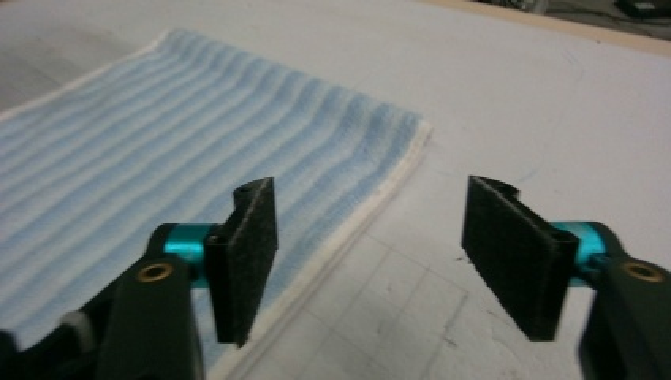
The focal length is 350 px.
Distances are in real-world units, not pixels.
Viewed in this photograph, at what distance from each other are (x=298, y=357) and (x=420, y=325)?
0.052 m

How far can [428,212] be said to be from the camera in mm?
181

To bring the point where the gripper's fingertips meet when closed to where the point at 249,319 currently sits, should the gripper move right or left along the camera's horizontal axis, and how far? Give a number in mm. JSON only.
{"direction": "left", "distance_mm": 28}

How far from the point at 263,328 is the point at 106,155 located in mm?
164

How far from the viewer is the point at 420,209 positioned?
0.183 metres

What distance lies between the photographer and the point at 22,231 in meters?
0.188

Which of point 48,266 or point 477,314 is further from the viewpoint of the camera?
point 48,266

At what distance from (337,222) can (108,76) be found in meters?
0.248

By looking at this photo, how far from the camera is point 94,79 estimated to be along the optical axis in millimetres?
285

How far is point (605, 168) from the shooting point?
7.59 inches

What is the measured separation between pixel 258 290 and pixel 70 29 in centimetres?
42.5

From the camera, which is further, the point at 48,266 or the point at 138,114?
the point at 138,114

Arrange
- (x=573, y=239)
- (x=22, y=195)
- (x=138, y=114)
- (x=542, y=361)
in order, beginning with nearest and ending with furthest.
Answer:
1. (x=573, y=239)
2. (x=542, y=361)
3. (x=22, y=195)
4. (x=138, y=114)

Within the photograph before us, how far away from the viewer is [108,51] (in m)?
0.320

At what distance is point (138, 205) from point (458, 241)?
17.6cm

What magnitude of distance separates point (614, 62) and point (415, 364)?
27.5 cm

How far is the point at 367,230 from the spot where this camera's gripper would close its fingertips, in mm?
66

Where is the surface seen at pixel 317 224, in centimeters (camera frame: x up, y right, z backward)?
(-1.8, -0.9, -18.0)

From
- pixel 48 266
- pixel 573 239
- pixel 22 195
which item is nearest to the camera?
pixel 573 239

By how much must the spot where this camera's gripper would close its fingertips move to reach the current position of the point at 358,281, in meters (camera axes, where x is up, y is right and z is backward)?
(-0.036, 0.002, -0.047)

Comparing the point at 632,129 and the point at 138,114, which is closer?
the point at 632,129

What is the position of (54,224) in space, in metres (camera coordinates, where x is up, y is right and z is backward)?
(-0.019, -0.157, -0.191)

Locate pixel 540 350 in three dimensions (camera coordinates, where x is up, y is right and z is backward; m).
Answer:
(-0.064, 0.081, -0.135)

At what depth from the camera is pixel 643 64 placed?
0.837 ft

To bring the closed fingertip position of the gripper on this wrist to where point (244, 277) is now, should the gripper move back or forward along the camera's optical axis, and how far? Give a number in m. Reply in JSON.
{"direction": "back", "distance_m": 0.038}

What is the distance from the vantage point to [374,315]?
148 mm

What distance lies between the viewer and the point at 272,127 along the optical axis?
23.4 cm
